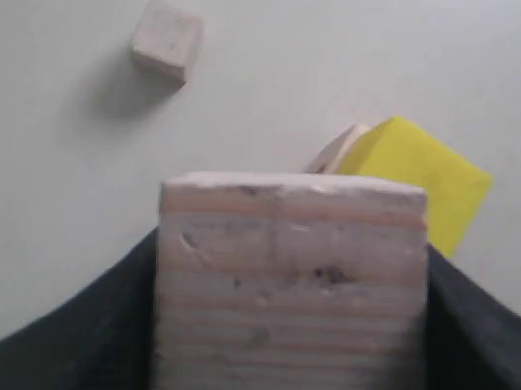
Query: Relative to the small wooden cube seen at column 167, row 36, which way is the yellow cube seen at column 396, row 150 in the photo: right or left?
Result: right
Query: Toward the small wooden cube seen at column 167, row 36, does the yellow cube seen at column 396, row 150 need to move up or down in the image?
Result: up
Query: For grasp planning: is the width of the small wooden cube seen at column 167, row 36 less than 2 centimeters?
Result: No
